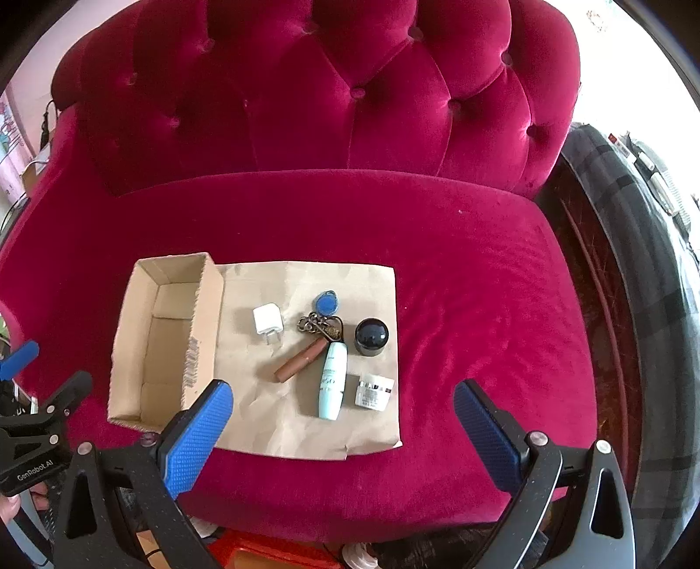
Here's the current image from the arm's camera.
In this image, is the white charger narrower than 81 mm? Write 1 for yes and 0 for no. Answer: 1
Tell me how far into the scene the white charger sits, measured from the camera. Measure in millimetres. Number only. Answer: 306
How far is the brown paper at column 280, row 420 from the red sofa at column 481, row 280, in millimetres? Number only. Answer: 333
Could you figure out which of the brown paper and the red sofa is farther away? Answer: red sofa
